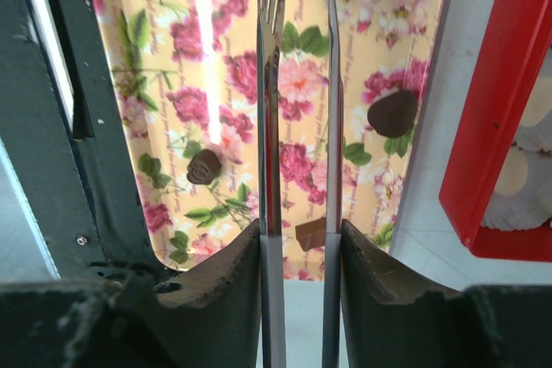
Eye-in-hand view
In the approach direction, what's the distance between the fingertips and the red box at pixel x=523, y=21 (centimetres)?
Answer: Approximately 9.7 centimetres.
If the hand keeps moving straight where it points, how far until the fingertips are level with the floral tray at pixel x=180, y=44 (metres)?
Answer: Approximately 0.137 metres.
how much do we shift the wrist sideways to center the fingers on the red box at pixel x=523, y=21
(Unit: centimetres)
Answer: 11.9 centimetres right.
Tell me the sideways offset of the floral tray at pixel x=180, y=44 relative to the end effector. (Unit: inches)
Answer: 3.2 inches left.
